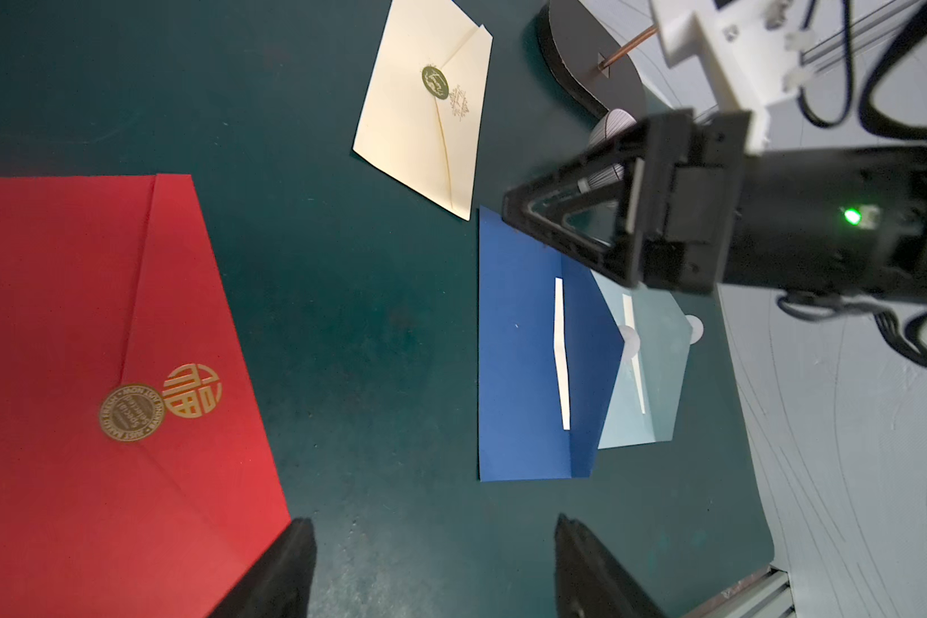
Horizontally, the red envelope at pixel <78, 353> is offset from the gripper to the left.
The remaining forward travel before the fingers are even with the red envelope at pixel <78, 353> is 9 cm.
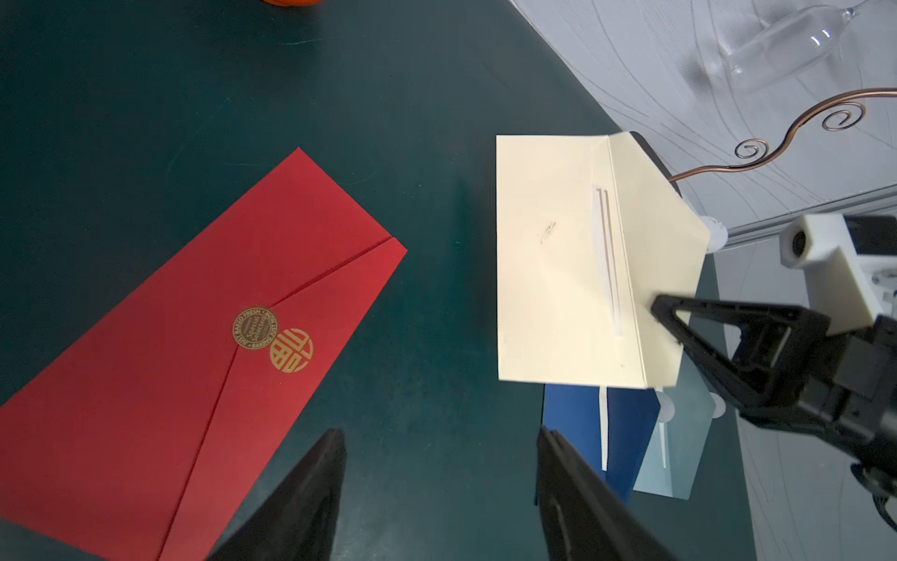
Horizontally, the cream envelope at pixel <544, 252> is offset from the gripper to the right.
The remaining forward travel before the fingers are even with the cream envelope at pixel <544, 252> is 17 cm.
